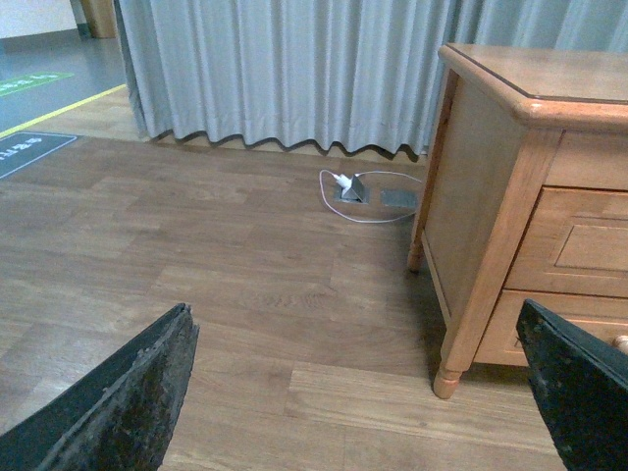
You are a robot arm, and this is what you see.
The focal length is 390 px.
The 3D distance between point (33, 164) and point (208, 347) comes to 1121 millimeters.
The distance between the lens and point (289, 415) is 647 millimeters.
From the lens, point (458, 428) is about 633 millimeters away.
